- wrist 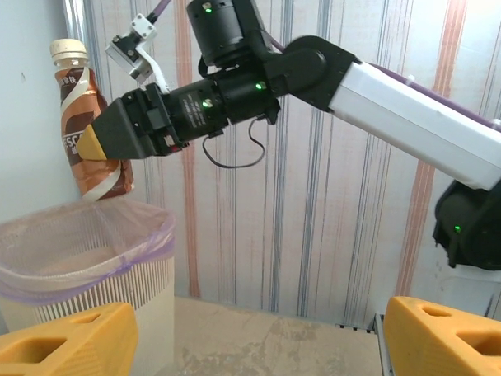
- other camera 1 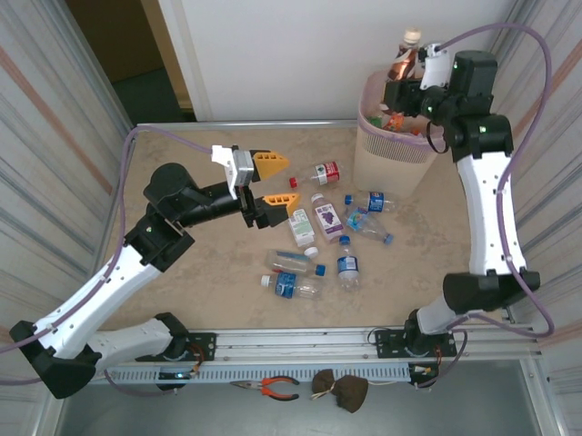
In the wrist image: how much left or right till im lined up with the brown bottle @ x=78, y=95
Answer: 7.2 in to the left.
